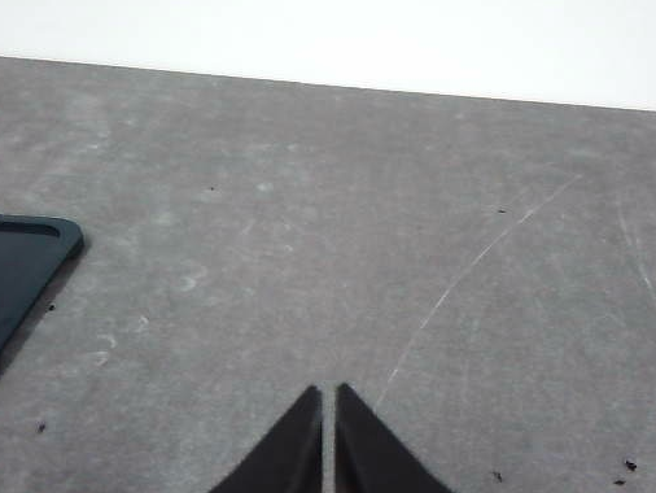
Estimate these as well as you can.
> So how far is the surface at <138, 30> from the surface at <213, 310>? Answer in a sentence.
A string stretched from the surface at <138, 30> to the surface at <213, 310> would measure 469 mm.
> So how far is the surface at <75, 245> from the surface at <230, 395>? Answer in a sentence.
A string stretched from the surface at <75, 245> to the surface at <230, 395> would measure 153 mm.
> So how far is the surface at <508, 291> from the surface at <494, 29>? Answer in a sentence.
A string stretched from the surface at <508, 291> to the surface at <494, 29> would measure 394 mm.
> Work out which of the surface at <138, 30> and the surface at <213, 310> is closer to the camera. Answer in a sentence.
From the camera's viewpoint, the closer of the surface at <138, 30> and the surface at <213, 310> is the surface at <213, 310>.
